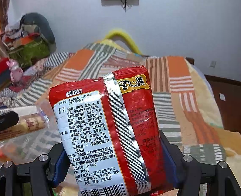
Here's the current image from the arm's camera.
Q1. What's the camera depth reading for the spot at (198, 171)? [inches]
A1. roughly 2.3 inches

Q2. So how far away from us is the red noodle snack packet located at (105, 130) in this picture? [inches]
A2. roughly 3.3 inches

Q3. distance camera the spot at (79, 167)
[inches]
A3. roughly 2.9 inches

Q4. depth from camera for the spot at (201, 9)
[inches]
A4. roughly 40.0 inches

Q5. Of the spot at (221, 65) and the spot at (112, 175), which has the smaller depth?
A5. the spot at (112, 175)

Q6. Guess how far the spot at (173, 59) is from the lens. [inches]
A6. roughly 24.5 inches

